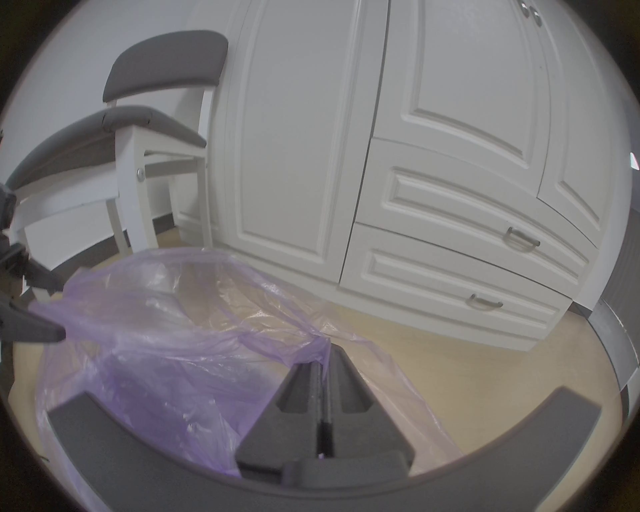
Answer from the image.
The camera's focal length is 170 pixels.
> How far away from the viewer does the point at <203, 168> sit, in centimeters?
Looks like 39.4 centimeters.
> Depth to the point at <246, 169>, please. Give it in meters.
Close to 0.420 meters.
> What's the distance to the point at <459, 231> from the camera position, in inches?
Roughly 12.0 inches.
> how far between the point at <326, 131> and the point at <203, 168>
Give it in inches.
About 13.7 inches.
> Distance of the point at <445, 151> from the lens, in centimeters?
The point at <445, 151> sits about 25.4 centimeters away.
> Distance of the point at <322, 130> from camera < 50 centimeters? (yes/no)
yes
